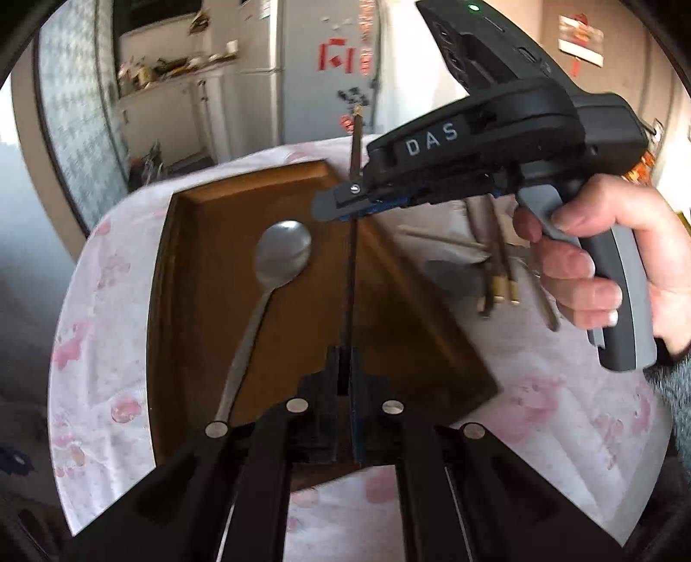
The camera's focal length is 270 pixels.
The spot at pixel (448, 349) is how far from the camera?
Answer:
The camera is 14.5 centimeters from the spot at pixel (448, 349).
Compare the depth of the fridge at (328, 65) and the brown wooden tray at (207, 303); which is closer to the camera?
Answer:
That's the brown wooden tray.
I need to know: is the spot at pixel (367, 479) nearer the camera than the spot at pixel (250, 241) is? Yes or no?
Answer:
Yes.
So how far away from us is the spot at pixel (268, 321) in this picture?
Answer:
About 16.0 centimeters from the camera.
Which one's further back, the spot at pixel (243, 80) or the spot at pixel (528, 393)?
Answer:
It would be the spot at pixel (243, 80).
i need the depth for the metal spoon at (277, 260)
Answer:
Somewhere near 17.7 centimeters.
